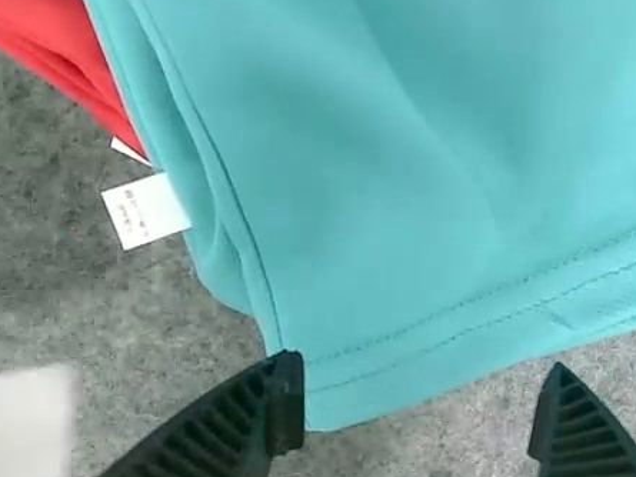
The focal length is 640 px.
Prompt: How far away does the teal shirt at (449, 137) sit from the point where this was shot? Round it.
Response: ~6 inches

Prompt: How much farther than the point at (223, 60) is the point at (105, 414) from the camera? Round it.
Response: ~5 inches

Prompt: Between the point at (475, 252) and the point at (105, 414), how far is it? Round it.
Response: ~6 inches

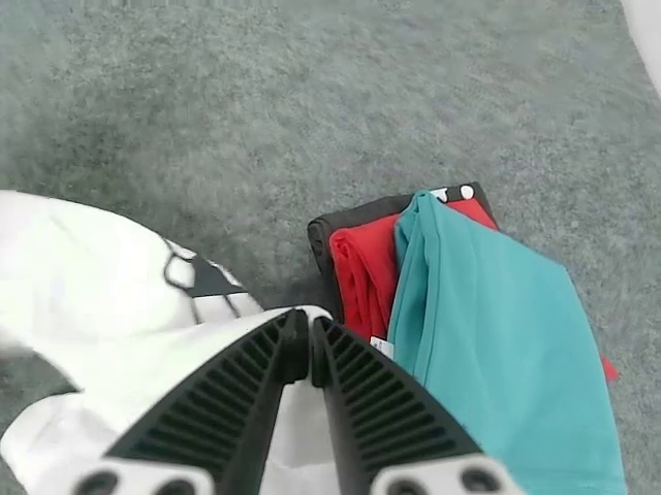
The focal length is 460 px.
Prompt: How far away does the point at (641, 272) sit from the point where this was shot? Round it.
Response: ~15 inches

Prompt: How much farther than the point at (461, 236) is the point at (382, 29) from the camera? Round it.
Response: ~6 inches

Prompt: Between the point at (164, 420) and the point at (505, 252), how far is it? Round it.
Response: ~10 inches

